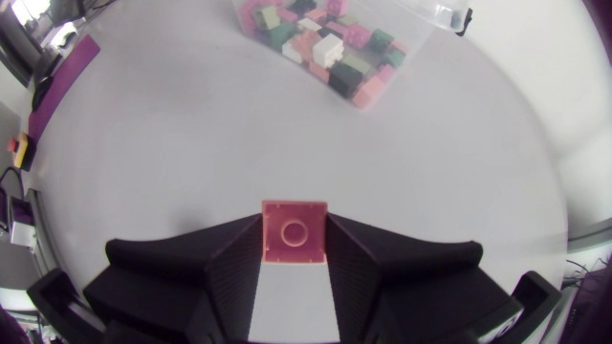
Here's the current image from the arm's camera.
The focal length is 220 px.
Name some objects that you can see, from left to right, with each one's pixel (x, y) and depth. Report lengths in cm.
light green toy block: [266, 17]; 22.5 cm
white toy block: [288, 50]; 26.0 cm
white toy block: [304, 24]; 19.6 cm
white toy block: [328, 51]; 20.8 cm
light green toy block: [345, 20]; 15.4 cm
light green toy block: [351, 60]; 19.7 cm
clear plastic container: [357, 48]; 17.6 cm

